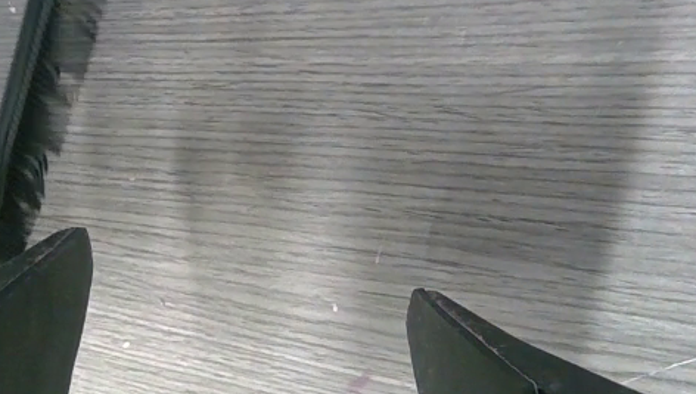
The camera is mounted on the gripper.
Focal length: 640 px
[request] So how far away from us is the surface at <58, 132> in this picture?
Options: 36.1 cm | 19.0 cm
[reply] 19.0 cm
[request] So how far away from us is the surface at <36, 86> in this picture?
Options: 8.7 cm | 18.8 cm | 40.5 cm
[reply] 18.8 cm
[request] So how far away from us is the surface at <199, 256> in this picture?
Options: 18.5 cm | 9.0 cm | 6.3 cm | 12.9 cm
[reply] 18.5 cm
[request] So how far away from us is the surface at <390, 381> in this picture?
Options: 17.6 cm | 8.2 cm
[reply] 17.6 cm
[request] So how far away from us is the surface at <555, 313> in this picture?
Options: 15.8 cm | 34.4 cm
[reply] 15.8 cm
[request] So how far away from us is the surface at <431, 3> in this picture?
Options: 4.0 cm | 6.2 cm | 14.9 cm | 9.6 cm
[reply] 14.9 cm
